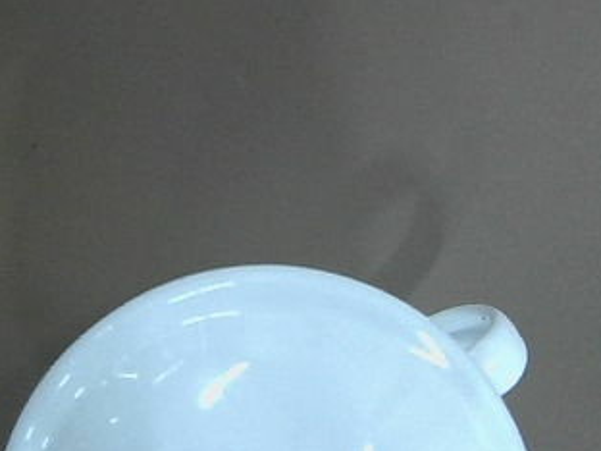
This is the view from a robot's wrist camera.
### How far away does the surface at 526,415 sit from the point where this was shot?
About 30.7 centimeters.

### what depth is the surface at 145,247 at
About 29.4 centimeters.

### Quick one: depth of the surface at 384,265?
About 29.9 centimeters.

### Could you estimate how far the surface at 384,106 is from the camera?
About 29.5 centimeters.

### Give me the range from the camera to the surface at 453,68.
About 29.5 centimeters.

